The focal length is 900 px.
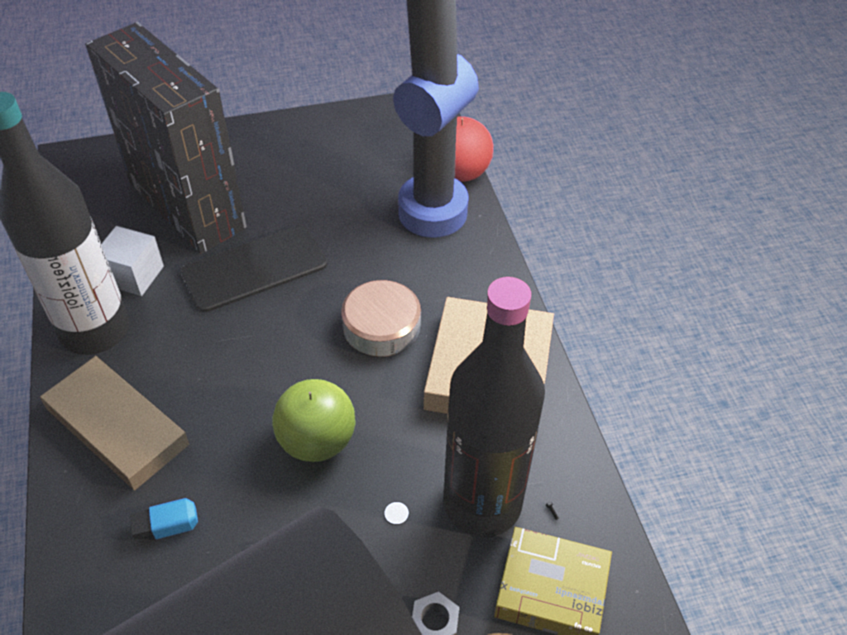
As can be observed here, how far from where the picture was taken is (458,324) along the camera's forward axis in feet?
3.121

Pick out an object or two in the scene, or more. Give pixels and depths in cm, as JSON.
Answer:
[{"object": "bottle", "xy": [493, 419], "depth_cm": 68.5}, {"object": "cube", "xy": [132, 259], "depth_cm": 98.4}]

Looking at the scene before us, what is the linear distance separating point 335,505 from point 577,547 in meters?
0.229

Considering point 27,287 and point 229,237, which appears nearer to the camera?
point 229,237

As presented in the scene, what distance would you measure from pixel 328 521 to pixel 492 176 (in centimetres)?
210.1

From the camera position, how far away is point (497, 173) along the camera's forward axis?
7.744 feet

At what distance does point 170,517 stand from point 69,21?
2.418 m

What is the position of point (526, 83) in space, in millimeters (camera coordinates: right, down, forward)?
(300, -681, 2610)

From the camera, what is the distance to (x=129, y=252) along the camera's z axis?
99.1 cm

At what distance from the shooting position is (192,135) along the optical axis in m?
0.940

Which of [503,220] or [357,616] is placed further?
[503,220]

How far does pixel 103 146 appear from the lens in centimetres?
117.9

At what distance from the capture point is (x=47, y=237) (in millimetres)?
827

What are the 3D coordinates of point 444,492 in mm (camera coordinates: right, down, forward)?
(20, 162, 831)

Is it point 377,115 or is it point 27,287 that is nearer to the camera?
point 377,115

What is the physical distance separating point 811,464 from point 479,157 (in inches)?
44.31

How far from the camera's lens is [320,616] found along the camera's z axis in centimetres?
28.0

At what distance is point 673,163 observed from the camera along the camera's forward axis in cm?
239.3
